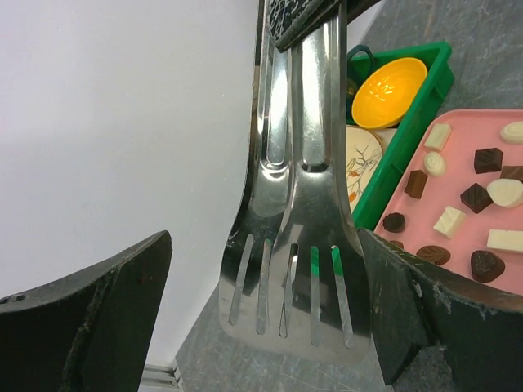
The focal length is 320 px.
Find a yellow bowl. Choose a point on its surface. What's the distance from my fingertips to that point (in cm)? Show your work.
Where the fingertips would meet: at (262, 237), depth ≈ 14.9 cm
Yellow bowl: at (384, 98), depth ≈ 51.6 cm
Forward = object depth − fingertip depth = 51.6 − 14.9 = 36.7 cm
Right of the fingertips ≈ 19.3 cm
Down from the fingertips ≈ -17.9 cm
Distance = √(forward² + right² + down²) = √(36.7² + 19.3² + (-17.9)²) = 45.2 cm
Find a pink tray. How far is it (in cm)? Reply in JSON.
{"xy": [476, 128], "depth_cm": 41.3}
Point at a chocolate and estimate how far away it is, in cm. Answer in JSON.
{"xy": [487, 265], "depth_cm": 33.1}
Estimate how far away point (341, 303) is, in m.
0.125
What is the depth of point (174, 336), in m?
0.733
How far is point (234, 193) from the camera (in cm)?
70.1
